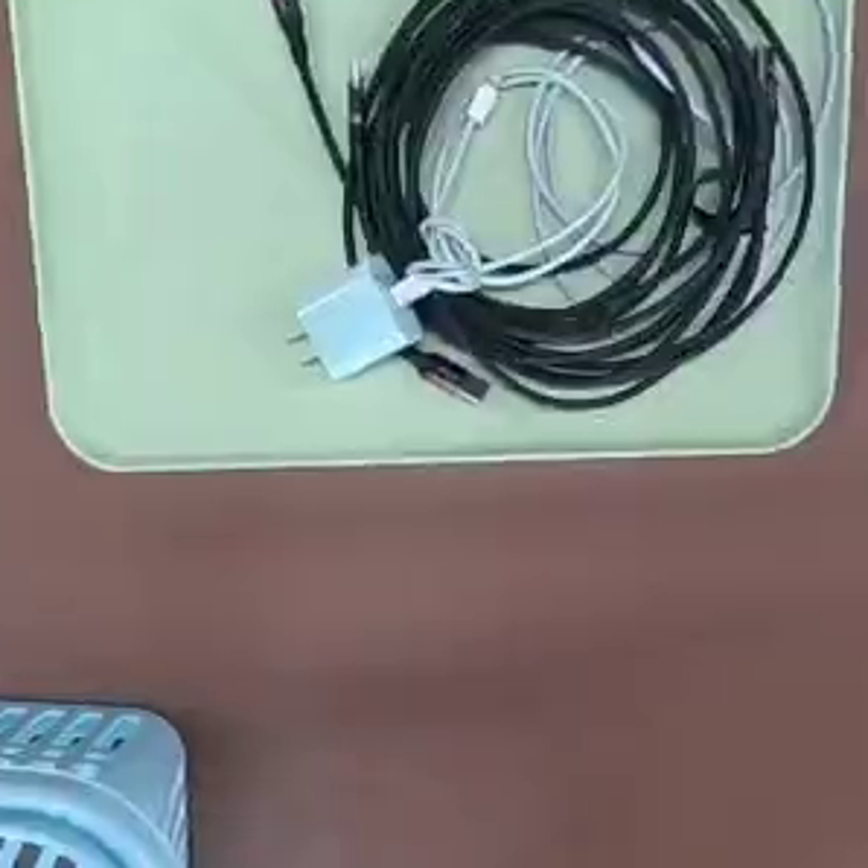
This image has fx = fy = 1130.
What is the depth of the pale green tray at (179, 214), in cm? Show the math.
Real size: about 38.3 cm
Opposite edges: (24, 168), (846, 168)
Apparent size = 846 - 24 = 822 px
Distance from the camera = focal length * real size / apparent size = 1130 * 38.3 / 822 = 52.7 cm
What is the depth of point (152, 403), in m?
0.55
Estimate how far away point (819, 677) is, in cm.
58.3
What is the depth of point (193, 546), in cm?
56.6
